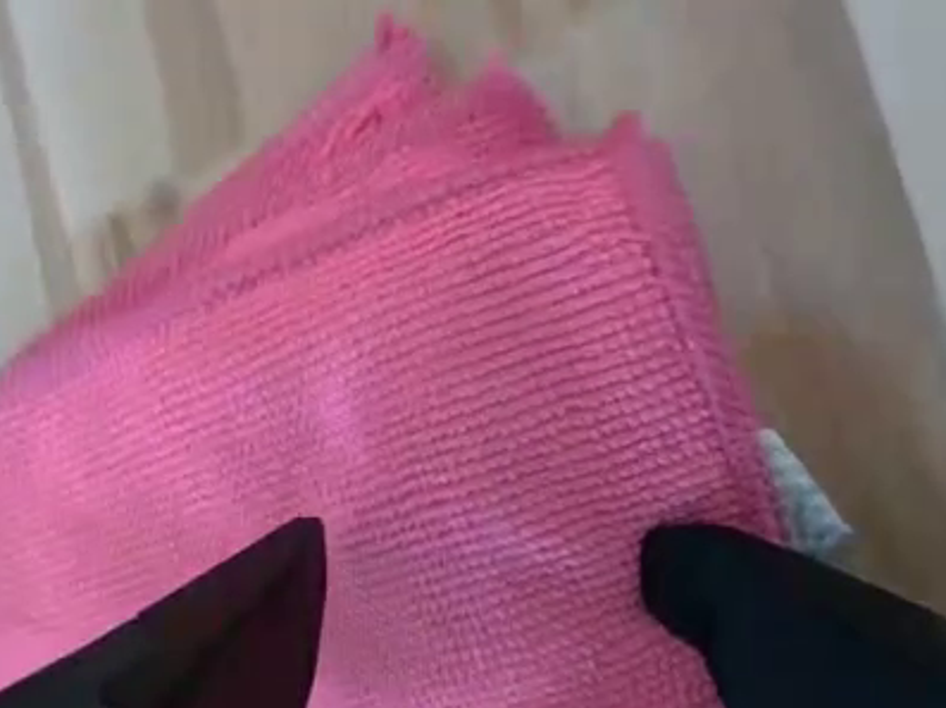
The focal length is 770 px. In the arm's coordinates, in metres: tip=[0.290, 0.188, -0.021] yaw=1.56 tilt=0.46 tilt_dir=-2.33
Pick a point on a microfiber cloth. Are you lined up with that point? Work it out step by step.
Microfiber cloth: at (406, 444)
Spot straight below the gripper: (520, 549)
Error right in the picture ≈ -0.013 m
Error up in the picture ≈ 0.016 m
Picture right, in the arm's axes = (cos(yaw), sin(yaw)) = (cos(1.56), sin(1.56)) = (0.011, 1.000)
Picture up, in the arm's axes = (-sin(yaw), cos(yaw)) = (-1.000, 0.011)
Move = error right * picture right + error up * picture up = -0.013 * (0.011, 1.000) + 0.016 * (-1.000, 0.011) = (-0.016, -0.013) m
New position = tip + move = (0.290, 0.188) + (-0.016, -0.013) = (0.274, 0.175) m
Distance to move = sqrt((-0.016)^2 + (-0.013)^2) = 0.021 m
Lined up (within 0.02 m)? 0.021 >= 0.02, so no
